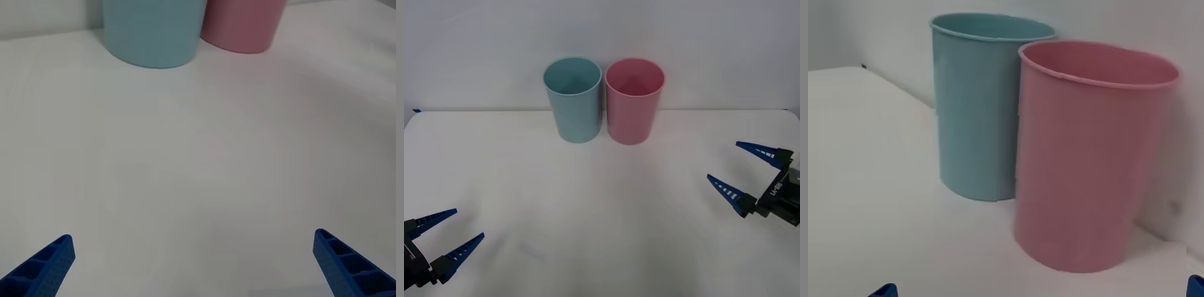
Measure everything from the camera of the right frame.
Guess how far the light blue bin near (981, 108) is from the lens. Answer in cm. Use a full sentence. The light blue bin near (981, 108) lies at roughly 47.2cm from the camera.
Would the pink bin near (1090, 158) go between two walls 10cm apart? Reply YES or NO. NO
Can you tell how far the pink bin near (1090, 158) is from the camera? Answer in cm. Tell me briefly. The pink bin near (1090, 158) is at a depth of 36.8cm.
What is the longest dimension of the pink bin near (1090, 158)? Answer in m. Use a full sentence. The span of the pink bin near (1090, 158) along its longest direction is 0.264m.
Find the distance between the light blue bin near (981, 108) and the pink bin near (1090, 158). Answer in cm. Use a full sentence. The distance of the light blue bin near (981, 108) from the pink bin near (1090, 158) is about 17.2cm.
